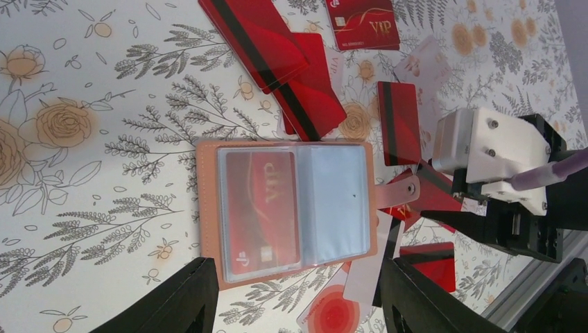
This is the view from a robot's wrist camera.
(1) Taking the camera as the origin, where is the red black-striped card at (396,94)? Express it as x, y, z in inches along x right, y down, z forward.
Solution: [4.2, -2.9, 12.2]
